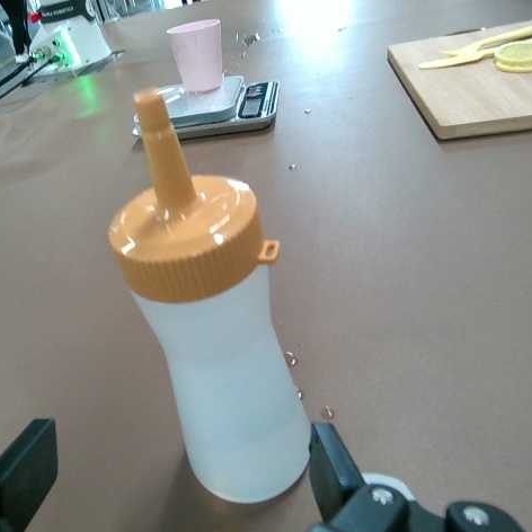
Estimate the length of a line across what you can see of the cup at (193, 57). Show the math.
Physical size ≈ 6.5 cm
Edges: (176, 62), (220, 51)
Size in pixels = √((220 - 176)² + (62 - 51)²) = 45 px
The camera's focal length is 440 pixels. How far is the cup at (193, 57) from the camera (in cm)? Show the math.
Distance from the camera = focal length · physical size / size in pixels = 440 · 6.5 / 45 = 63.6 cm
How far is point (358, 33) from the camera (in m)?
0.862
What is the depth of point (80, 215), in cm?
50.4
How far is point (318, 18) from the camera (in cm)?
102.7
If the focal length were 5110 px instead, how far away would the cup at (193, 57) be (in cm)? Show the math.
Distance from the camera = focal length · physical size / size in pixels = 5110 · 6.5 / 45 = 738.1 cm
